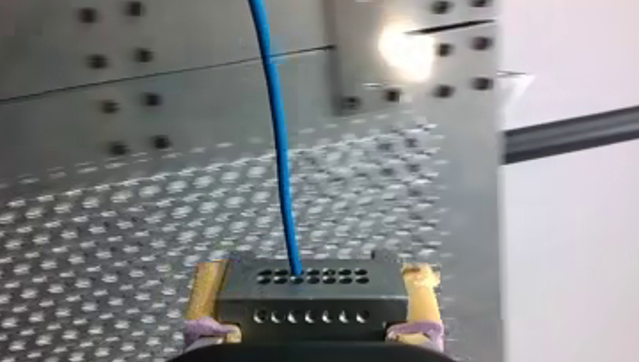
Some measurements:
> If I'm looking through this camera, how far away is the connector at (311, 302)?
Approximately 11 cm.
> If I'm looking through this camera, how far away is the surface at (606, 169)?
Approximately 48 cm.
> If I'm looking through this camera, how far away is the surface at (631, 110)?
Approximately 48 cm.
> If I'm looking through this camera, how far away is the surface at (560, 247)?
Approximately 49 cm.
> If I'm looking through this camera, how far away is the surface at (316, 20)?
Approximately 38 cm.
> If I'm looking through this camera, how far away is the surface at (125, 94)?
Approximately 37 cm.
